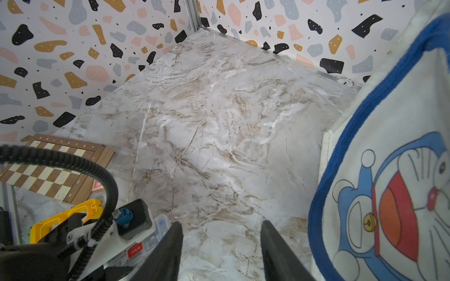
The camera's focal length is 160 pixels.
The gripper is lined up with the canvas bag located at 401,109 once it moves 15.2 cm to the right and 4.9 cm up.
